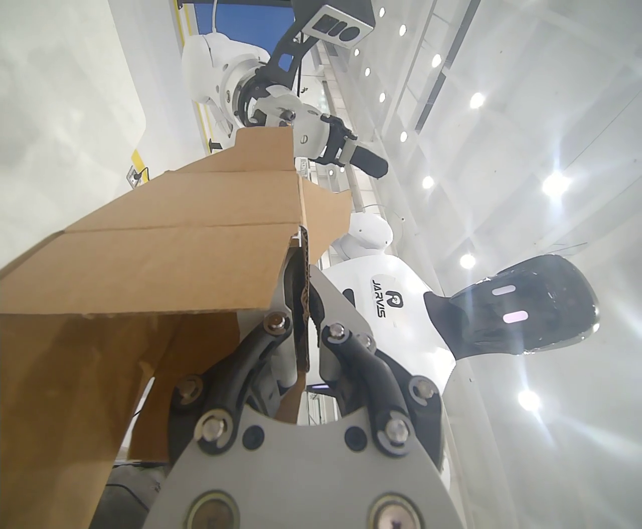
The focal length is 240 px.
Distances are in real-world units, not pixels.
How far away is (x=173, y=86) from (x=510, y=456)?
5.998 m

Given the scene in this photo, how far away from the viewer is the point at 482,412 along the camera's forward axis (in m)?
3.566

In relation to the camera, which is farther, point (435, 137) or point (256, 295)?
point (435, 137)

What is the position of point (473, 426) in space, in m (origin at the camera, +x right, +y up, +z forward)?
(2.699, -2.554, 3.700)

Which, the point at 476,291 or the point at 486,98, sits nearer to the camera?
the point at 476,291

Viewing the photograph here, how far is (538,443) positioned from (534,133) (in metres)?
4.049

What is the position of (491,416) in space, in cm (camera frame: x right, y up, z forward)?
(280.8, -224.4, 345.5)

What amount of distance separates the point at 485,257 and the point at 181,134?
14.070ft

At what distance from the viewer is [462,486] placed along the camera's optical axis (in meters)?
3.758

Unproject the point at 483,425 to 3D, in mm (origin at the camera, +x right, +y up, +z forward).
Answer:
(2752, -2448, 3539)

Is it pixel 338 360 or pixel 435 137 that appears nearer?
pixel 338 360

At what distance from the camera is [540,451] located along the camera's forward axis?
2.755m

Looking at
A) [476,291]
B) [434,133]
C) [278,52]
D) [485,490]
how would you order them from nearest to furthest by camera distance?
[278,52] < [476,291] < [485,490] < [434,133]

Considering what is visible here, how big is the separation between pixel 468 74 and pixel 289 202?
5.394 m

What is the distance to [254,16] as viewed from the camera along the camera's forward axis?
81.32 inches

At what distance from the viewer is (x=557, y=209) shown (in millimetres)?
2813

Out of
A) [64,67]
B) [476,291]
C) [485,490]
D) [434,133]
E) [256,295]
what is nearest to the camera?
[256,295]

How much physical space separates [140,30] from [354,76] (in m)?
6.325

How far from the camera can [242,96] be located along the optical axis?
0.242 meters

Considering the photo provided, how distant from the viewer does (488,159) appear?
11.627 ft

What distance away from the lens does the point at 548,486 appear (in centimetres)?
257.6

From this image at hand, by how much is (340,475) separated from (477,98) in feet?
17.027

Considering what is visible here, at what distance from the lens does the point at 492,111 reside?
11.171ft
